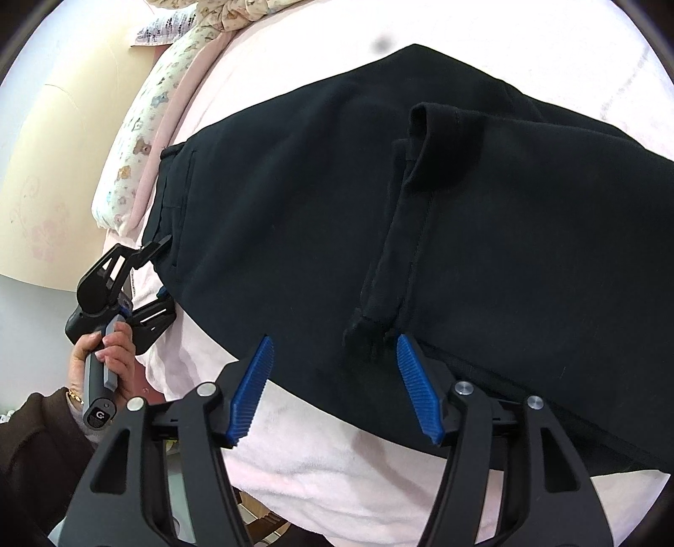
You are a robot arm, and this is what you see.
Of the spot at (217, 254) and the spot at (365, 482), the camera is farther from the spot at (217, 254).
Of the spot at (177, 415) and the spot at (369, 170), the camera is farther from the spot at (369, 170).
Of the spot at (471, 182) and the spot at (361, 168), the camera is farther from the spot at (361, 168).
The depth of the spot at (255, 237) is 7.4 inches.
